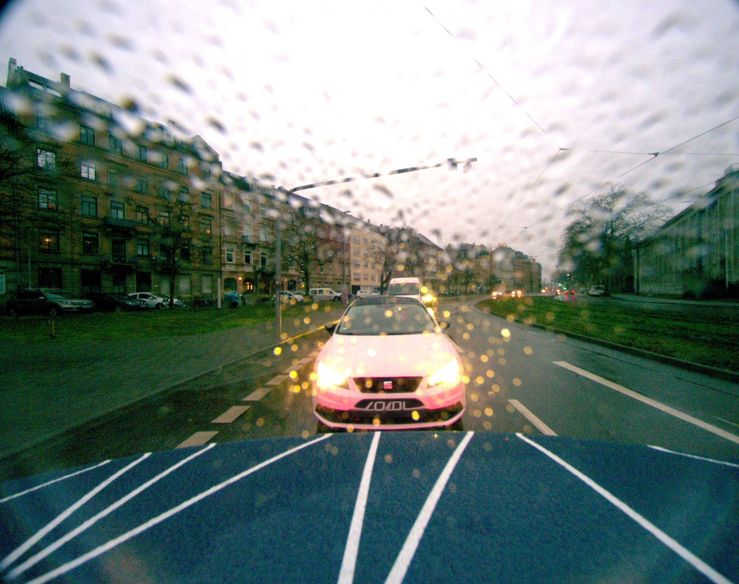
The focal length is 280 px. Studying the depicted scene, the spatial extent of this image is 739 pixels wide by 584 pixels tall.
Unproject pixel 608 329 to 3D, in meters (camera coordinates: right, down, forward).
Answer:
(8.50, 1.32, 9.44)

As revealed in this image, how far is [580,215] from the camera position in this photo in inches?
1622

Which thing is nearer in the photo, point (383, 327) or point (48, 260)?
point (383, 327)

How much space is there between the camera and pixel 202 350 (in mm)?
7968

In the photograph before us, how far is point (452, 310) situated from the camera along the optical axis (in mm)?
21702

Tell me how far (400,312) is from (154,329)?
1222 centimetres

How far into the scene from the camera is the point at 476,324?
12502 mm

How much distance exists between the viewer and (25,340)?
9580 mm

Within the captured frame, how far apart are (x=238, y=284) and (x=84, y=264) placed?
14.9 m

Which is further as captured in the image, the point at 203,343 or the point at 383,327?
the point at 203,343

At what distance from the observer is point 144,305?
1974 centimetres

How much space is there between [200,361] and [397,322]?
17.2 ft

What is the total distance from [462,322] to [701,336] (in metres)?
7.85

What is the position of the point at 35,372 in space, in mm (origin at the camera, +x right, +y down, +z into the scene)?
(-6741, 1638, 5806)

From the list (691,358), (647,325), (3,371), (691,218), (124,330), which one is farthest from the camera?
(691,218)

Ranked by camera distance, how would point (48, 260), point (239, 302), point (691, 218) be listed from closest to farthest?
1. point (239, 302)
2. point (48, 260)
3. point (691, 218)

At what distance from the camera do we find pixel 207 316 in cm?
1722

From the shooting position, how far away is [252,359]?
290 inches

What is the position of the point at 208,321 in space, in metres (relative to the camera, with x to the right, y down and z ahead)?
(-8.66, 1.56, 15.15)

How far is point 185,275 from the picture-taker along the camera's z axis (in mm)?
33816

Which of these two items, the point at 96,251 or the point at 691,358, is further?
the point at 96,251

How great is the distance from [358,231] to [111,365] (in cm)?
5637

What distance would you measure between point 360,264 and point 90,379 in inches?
2254
